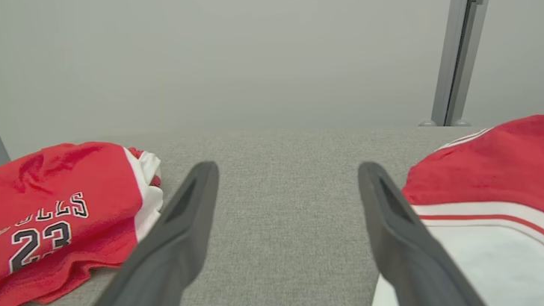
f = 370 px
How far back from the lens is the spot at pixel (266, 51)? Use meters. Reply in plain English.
The estimated depth of the spot at pixel (266, 51) from the camera is 0.695 m.
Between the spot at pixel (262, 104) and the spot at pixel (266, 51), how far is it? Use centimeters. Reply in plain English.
Measured in 3D, the distance from the spot at pixel (266, 51) to the spot at pixel (262, 104) is 11.1 cm.
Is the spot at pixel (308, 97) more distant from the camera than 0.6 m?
Yes.
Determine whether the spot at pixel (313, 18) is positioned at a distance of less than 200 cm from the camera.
Yes.
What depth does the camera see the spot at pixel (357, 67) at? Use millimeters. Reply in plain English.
The camera is separated from the spot at pixel (357, 67) by 693 mm.
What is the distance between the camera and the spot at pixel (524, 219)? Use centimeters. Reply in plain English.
Looking through the camera, the spot at pixel (524, 219) is about 20.2 cm away.
